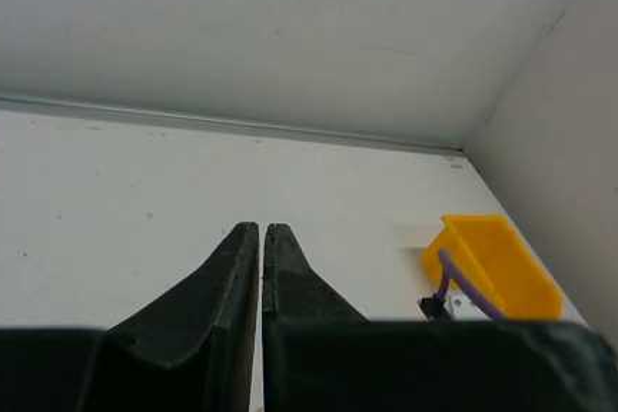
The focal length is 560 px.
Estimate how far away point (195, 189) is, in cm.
67.6
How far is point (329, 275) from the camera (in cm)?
65.5
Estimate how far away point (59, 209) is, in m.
0.579
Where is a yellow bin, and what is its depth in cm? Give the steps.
Position in the image: (484, 243)
Edges: (437, 237), (557, 288)
Span in pixels = √((557 - 437)² + (288 - 237)²) = 130 px
Actual span ≈ 16.9 cm
Distance = focal length · actual span / span in pixels = 560 · 16.9 / 130 = 72.8 cm
